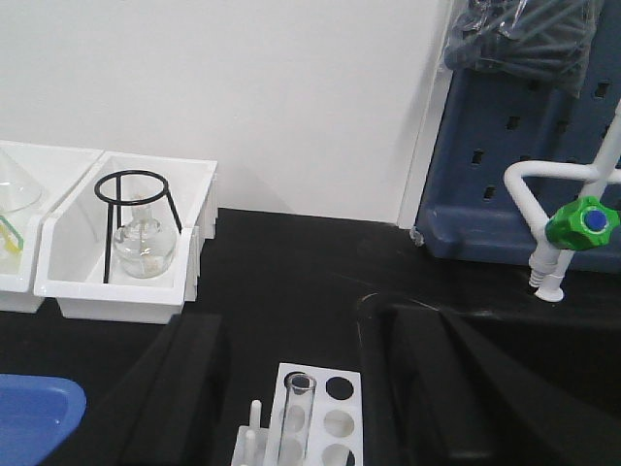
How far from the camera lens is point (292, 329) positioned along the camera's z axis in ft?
1.87

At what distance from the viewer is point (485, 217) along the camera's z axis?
737 mm

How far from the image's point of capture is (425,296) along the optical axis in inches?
25.33

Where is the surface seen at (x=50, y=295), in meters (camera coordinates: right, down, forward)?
(-0.267, 0.079, 0.502)

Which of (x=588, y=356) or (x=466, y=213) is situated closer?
(x=588, y=356)

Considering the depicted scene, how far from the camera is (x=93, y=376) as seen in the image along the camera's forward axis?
1.598 ft

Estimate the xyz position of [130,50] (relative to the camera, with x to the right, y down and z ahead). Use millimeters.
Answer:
(-243, -229, 660)

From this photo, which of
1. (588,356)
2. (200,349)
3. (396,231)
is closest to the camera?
(200,349)

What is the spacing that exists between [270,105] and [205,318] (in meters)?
0.62

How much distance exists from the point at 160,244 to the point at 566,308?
54.1cm

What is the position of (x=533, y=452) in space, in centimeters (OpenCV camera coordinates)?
(3.1, 3.2, 6.7)

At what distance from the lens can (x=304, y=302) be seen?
612 mm

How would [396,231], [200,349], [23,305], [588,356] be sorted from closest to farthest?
[200,349]
[23,305]
[588,356]
[396,231]

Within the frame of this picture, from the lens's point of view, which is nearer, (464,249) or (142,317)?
(142,317)

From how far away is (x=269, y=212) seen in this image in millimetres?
791

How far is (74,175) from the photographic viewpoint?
60.4 cm

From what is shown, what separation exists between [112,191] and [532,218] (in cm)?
46.8

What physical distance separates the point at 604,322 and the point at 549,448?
68.6 cm

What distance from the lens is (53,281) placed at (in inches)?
19.90

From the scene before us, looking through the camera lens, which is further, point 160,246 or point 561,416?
point 160,246

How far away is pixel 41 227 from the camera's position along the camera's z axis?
0.52 metres

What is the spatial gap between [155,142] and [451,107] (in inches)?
17.12

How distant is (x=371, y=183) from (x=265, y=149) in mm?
175
